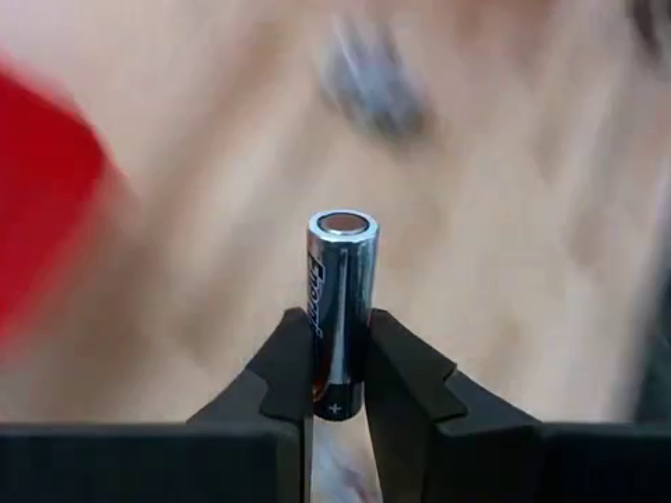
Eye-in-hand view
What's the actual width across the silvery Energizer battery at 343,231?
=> 1.2 centimeters
